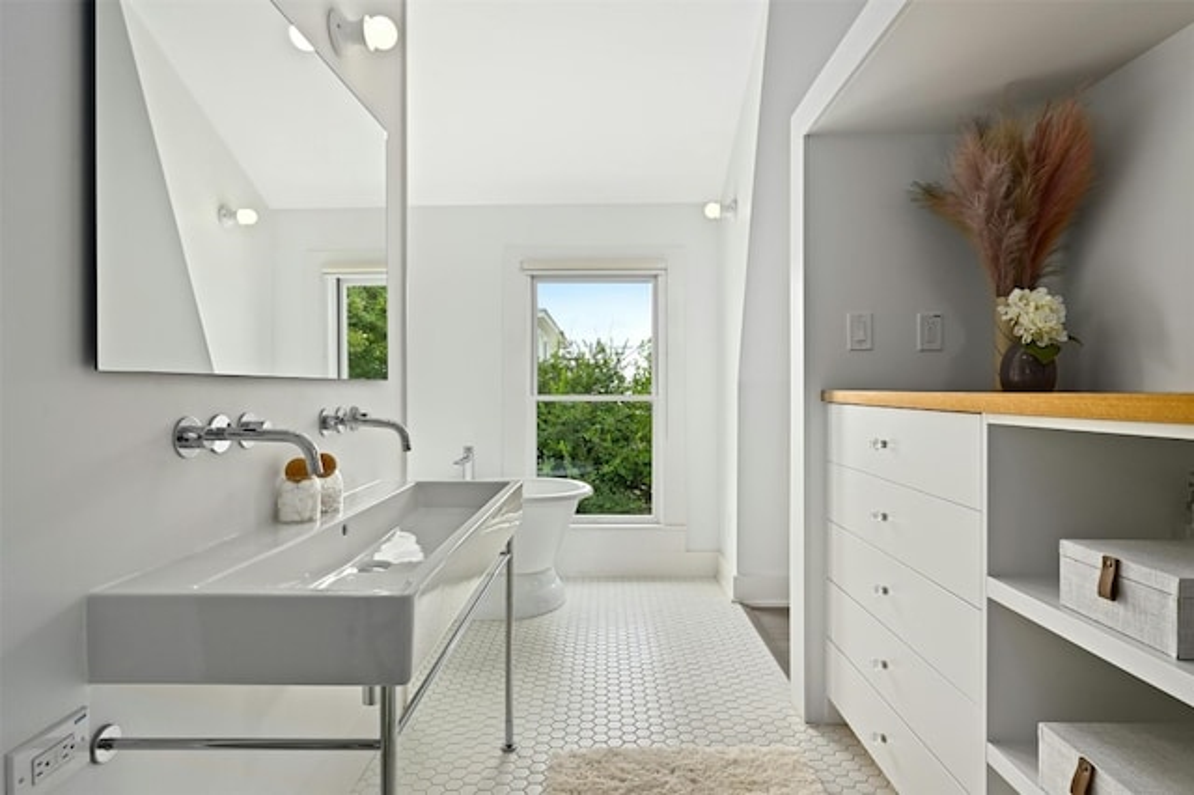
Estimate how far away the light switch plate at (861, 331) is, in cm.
229.3
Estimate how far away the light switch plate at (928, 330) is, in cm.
227.5
